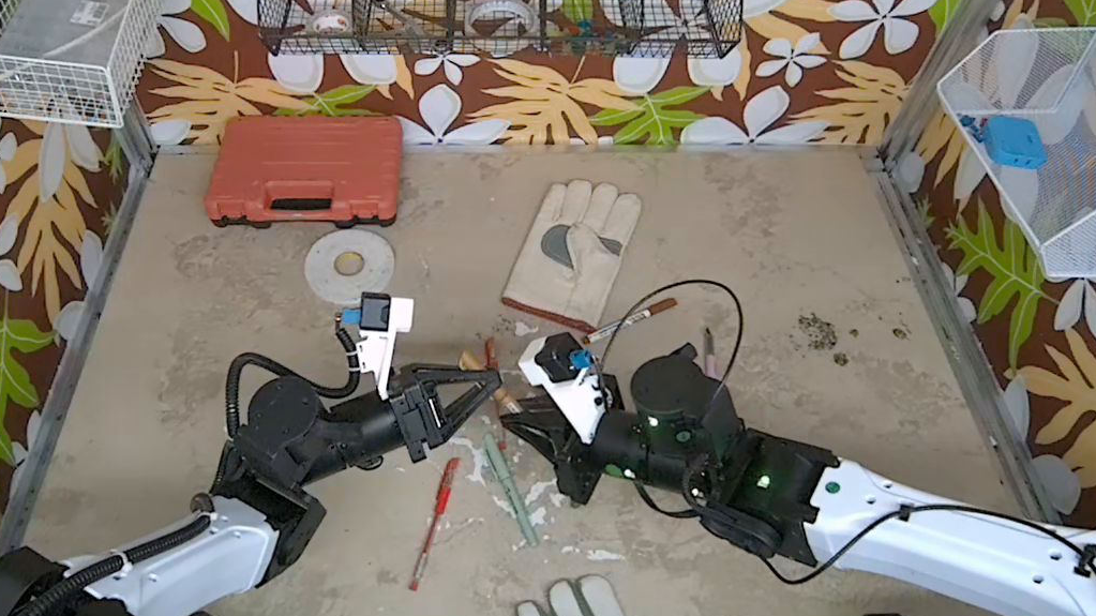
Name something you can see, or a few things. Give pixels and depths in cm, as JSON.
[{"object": "red plastic tool case", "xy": [324, 170], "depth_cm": 116.3}, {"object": "red gel pen", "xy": [452, 468], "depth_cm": 90.6}, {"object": "white tape roll in basket", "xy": [500, 20], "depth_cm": 110.3}]
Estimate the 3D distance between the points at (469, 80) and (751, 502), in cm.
75.7
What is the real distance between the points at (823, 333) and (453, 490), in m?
0.521
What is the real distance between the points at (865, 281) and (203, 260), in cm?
91.4
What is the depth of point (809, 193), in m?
1.197
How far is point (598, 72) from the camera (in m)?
1.155
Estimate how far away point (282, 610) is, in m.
0.816
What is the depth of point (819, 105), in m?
1.203
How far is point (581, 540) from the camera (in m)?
0.861
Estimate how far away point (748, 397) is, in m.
0.967
